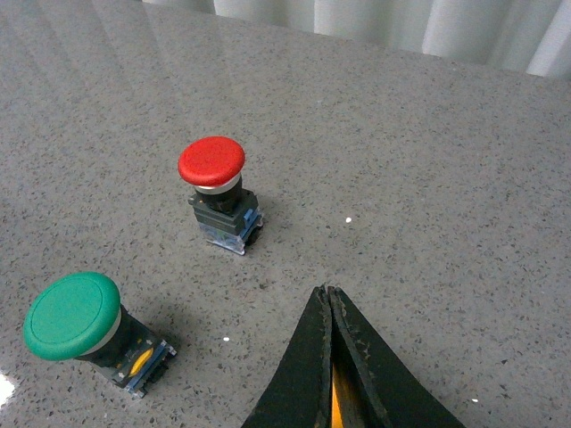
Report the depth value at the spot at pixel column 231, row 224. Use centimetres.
around 22.4 centimetres

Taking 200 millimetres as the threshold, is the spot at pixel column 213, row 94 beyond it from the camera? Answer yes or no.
yes

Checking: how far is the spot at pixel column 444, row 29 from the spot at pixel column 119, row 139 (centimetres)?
around 37.4 centimetres

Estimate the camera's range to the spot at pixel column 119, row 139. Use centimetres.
around 34.9 centimetres

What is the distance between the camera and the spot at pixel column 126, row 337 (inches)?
around 6.7 inches

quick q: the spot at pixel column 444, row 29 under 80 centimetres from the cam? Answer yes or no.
yes

